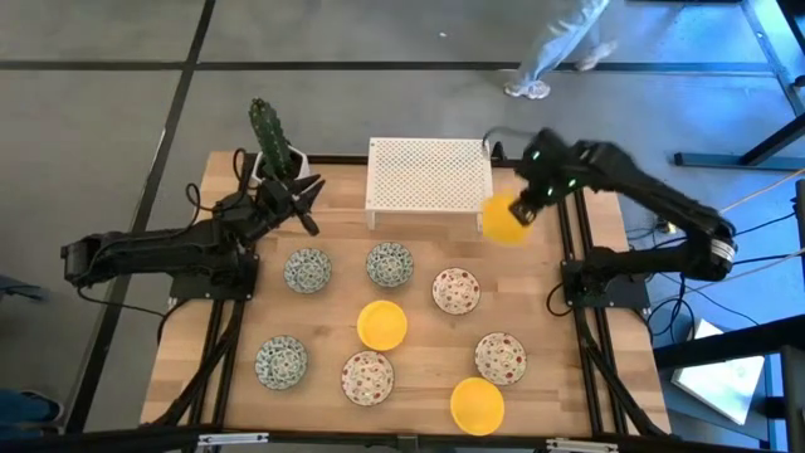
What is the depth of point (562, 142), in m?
0.726
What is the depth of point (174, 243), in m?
0.783
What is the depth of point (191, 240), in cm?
79.7
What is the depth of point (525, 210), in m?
0.811
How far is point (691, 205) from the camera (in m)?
0.652
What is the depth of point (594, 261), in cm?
90.4
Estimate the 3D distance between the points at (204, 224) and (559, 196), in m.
0.717
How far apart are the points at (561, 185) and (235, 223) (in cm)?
62.6
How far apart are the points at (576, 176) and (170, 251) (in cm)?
78.7
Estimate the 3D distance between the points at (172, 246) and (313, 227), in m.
0.273
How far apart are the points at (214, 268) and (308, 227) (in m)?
0.258
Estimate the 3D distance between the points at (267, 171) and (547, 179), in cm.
58.1
